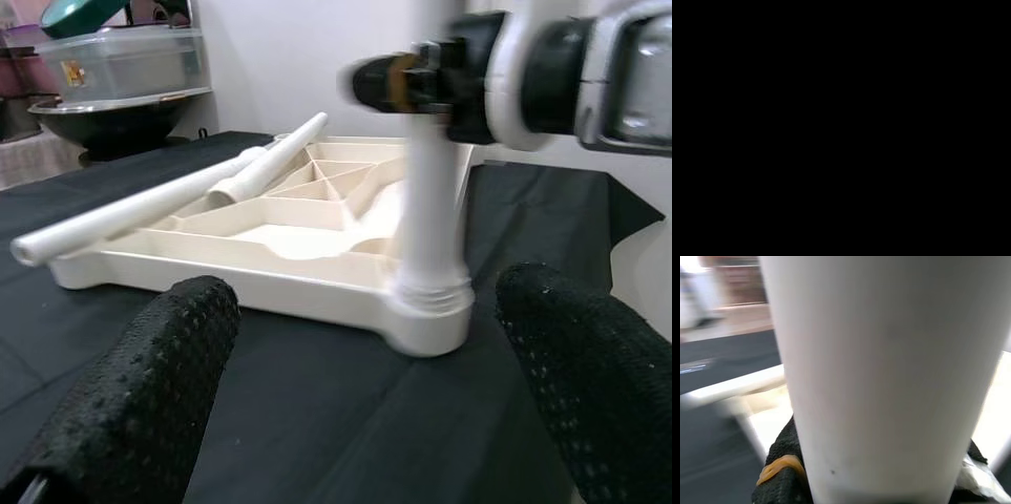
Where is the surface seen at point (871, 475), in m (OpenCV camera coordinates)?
(0.008, 0.029, 0.061)

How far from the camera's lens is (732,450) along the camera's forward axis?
0.28 m

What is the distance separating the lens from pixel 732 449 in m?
0.29

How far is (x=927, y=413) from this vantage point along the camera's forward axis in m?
0.05

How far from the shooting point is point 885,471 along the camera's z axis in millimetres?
61

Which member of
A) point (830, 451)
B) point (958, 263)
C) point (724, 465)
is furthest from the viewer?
point (724, 465)

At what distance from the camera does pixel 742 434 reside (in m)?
0.31

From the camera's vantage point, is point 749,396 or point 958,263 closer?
point 958,263

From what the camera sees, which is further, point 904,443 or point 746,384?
point 746,384

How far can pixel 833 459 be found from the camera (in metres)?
0.06

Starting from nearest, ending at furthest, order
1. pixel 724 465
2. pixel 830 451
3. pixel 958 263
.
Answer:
1. pixel 958 263
2. pixel 830 451
3. pixel 724 465

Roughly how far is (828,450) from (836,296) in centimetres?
4.2

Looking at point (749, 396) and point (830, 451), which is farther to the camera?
point (749, 396)

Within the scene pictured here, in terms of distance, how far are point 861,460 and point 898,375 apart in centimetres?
2.8

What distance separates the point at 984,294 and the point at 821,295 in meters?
0.03

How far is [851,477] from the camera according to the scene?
62 mm

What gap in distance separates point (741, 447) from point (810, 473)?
0.881 feet

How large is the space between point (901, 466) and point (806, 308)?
0.165ft

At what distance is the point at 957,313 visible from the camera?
44 mm

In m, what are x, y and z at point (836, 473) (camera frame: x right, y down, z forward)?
(-0.003, 0.029, 0.063)

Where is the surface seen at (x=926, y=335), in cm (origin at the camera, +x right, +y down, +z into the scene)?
(1.7, -0.9, 4.5)

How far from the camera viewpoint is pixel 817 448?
0.06 metres
